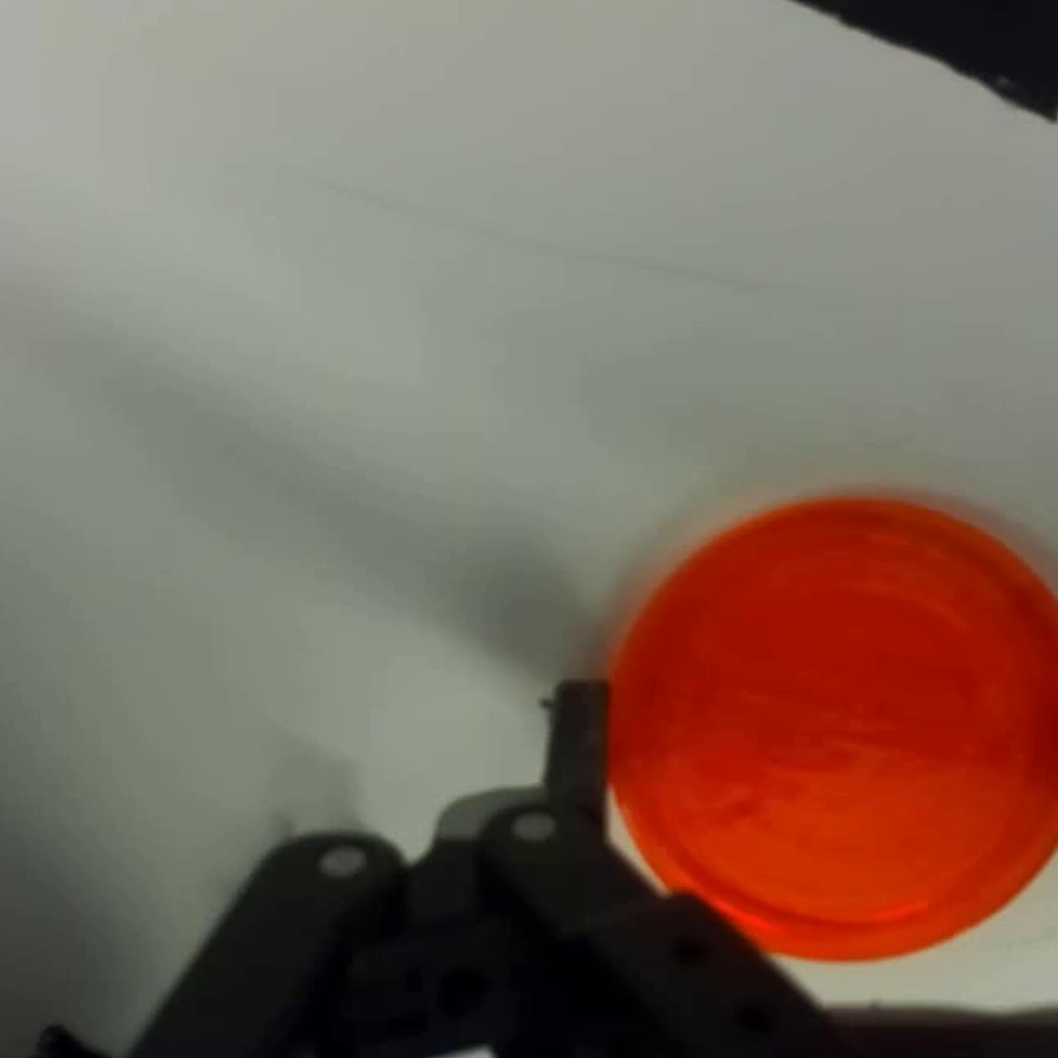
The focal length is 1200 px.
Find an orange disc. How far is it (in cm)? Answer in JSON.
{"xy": [851, 652], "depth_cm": 16.0}
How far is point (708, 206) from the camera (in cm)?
15.5
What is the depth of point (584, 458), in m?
0.16
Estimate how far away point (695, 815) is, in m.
0.16
